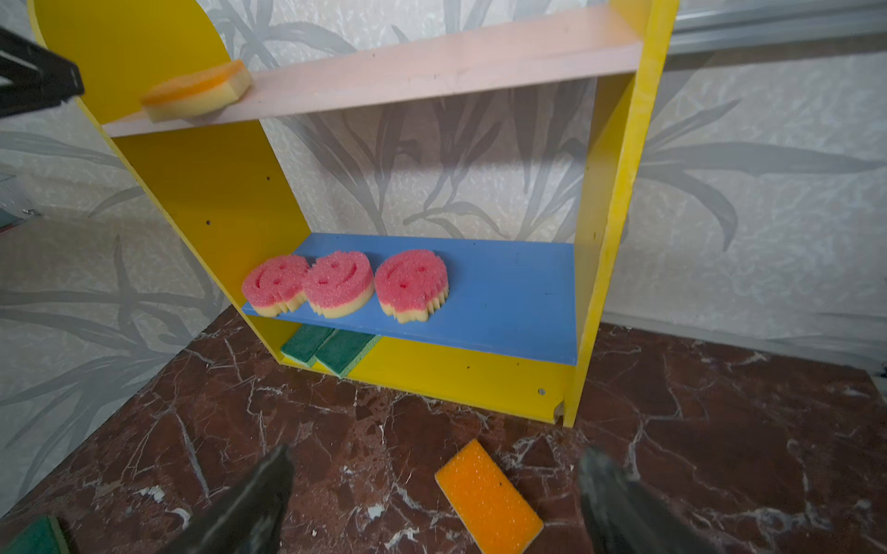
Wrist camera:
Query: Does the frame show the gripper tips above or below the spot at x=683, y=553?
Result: above
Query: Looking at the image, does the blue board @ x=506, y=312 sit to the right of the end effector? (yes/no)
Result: yes
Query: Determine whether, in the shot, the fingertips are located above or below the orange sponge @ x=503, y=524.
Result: above
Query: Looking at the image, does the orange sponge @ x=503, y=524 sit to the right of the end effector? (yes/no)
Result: yes
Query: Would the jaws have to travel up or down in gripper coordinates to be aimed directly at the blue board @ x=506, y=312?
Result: down
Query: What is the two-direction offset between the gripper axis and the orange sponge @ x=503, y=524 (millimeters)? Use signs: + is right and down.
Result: 83, 298
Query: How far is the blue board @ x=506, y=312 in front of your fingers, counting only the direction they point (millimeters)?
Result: 275
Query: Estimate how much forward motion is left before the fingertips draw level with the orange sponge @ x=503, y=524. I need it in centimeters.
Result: 13.3
